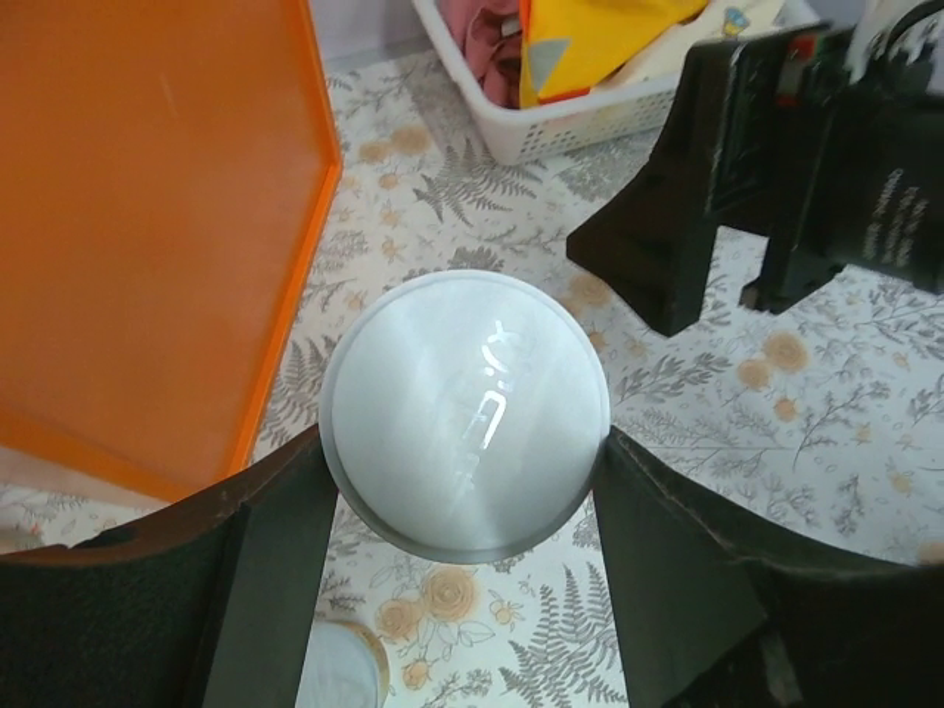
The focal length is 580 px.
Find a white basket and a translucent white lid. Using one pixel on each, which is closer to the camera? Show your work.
White basket: at (519, 136), depth ≈ 50.1 cm
Translucent white lid: at (466, 398), depth ≈ 12.6 cm
Depths: 12.6 < 50.1
Closer: translucent white lid
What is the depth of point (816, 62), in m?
0.17
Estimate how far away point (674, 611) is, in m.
0.08
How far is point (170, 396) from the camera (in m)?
0.33
